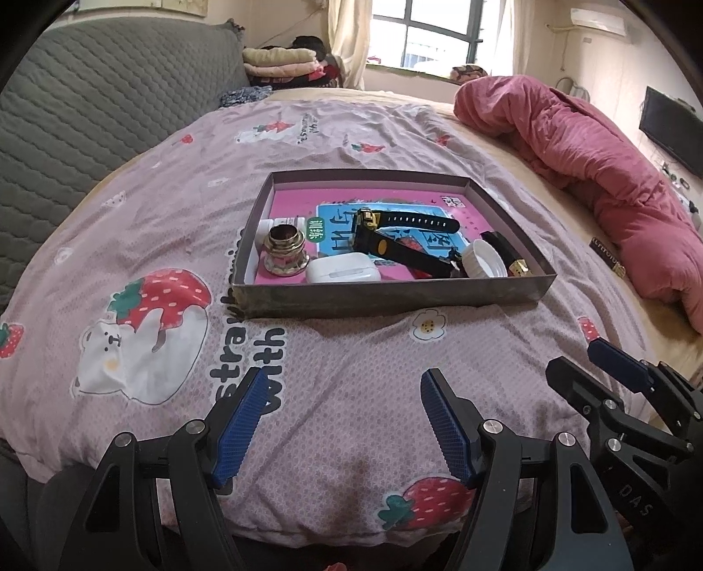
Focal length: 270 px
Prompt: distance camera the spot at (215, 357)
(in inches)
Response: 7.2

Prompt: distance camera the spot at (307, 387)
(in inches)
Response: 7.1

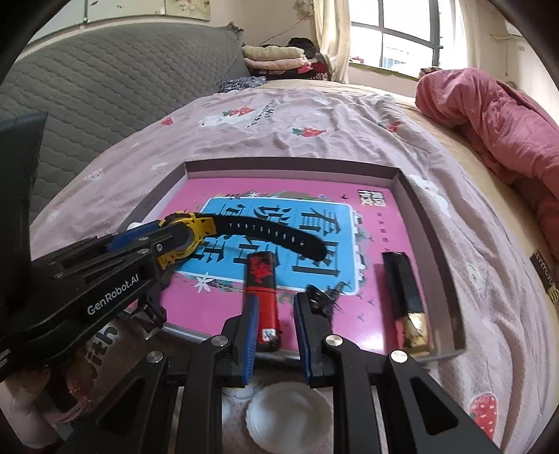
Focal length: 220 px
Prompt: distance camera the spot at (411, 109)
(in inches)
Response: 28.8

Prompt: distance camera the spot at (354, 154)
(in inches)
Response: 13.1

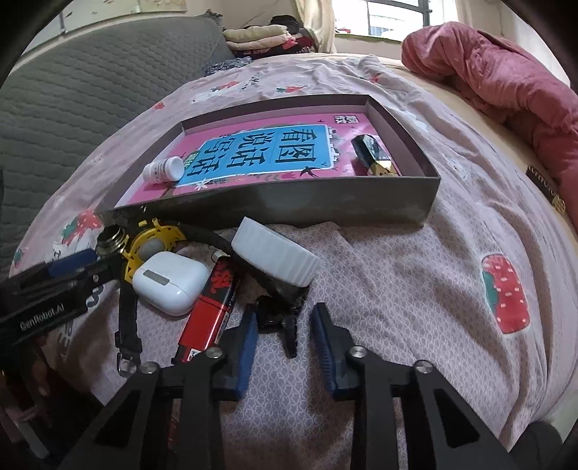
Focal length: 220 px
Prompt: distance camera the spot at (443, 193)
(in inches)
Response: 5.4

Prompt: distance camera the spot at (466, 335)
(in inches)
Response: 3.6

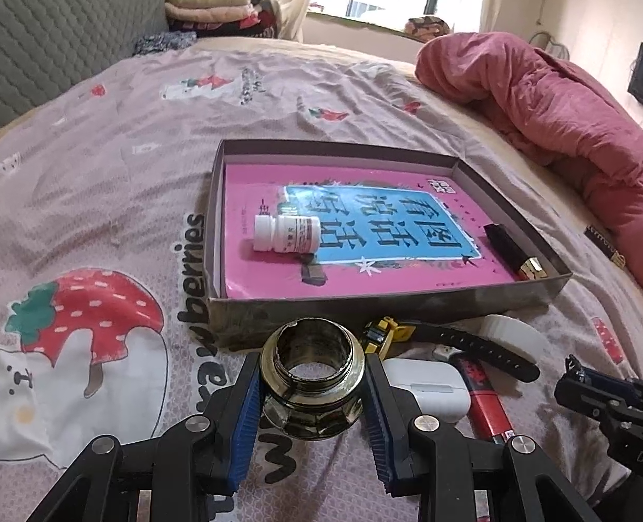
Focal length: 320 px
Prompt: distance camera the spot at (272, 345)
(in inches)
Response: 4.3

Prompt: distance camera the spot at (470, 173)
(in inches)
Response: 14.9

